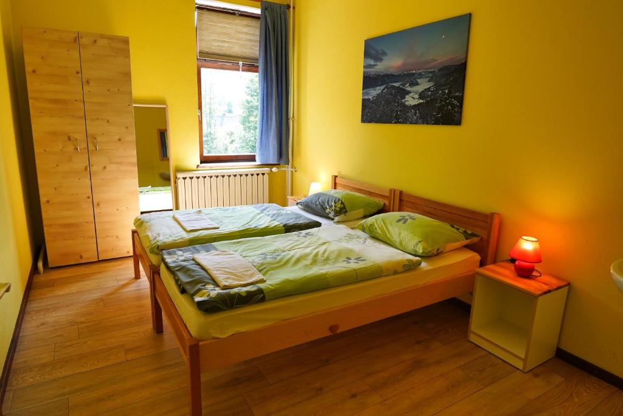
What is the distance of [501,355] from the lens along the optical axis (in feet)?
8.18

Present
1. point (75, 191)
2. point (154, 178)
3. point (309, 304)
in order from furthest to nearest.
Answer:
point (154, 178), point (75, 191), point (309, 304)

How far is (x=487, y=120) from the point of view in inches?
109

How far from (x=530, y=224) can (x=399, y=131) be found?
4.26ft

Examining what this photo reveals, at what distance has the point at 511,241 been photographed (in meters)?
2.71

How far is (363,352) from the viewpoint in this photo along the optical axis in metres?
2.53

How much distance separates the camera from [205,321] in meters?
1.85

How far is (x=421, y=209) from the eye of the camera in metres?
3.28

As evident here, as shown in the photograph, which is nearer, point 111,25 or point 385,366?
point 385,366

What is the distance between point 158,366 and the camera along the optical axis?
91.7 inches

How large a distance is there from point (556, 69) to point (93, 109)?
3.49 m

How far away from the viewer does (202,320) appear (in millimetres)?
1851

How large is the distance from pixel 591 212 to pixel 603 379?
94cm

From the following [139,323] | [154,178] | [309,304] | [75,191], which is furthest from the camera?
[154,178]

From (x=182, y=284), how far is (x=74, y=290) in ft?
5.58

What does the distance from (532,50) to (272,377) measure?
2441mm

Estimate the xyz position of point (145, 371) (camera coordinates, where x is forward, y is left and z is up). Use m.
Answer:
(2.28, 0.92, -0.91)

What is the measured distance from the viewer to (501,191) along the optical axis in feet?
8.95

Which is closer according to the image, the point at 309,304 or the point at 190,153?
the point at 309,304

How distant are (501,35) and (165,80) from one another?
124 inches

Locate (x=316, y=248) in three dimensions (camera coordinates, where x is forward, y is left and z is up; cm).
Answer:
(267, -3, -26)

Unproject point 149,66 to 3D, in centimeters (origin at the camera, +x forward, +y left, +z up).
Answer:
(412, 162, 142)

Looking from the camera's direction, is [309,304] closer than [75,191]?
Yes
